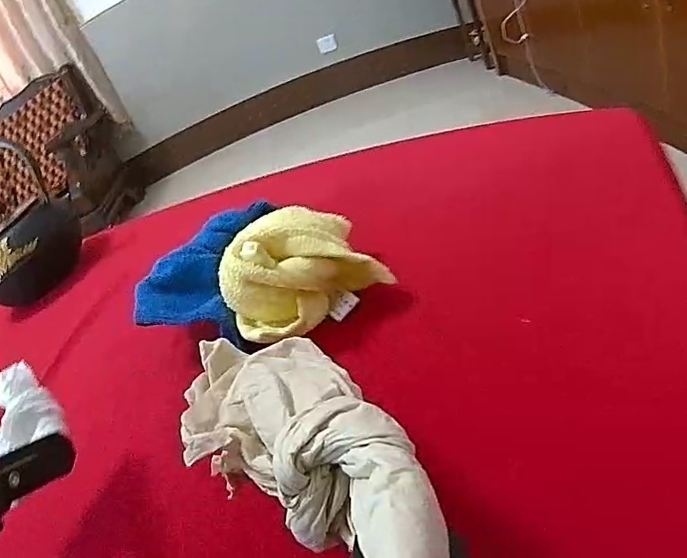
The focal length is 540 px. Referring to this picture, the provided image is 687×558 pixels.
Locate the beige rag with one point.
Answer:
(345, 483)

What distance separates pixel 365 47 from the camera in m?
2.626

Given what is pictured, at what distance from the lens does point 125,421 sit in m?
0.278

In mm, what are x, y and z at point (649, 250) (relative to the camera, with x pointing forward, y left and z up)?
(231, -144, 20)

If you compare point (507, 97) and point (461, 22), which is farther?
point (461, 22)

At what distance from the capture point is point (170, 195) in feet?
7.990

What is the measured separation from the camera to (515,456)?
168 mm

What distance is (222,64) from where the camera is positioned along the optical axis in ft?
8.392

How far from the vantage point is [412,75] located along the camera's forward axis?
2714mm

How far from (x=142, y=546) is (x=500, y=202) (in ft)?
0.870

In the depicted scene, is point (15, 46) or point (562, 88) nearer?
point (562, 88)

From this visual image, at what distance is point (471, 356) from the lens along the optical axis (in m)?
0.216

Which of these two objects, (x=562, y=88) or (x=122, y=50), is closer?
(x=562, y=88)

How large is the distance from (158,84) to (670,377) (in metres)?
2.810

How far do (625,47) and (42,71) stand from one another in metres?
2.594

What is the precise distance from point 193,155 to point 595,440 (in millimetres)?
2840

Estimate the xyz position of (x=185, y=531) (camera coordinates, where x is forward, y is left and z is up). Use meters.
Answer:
(0.196, 0.067, -0.098)

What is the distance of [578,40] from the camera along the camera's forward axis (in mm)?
1487
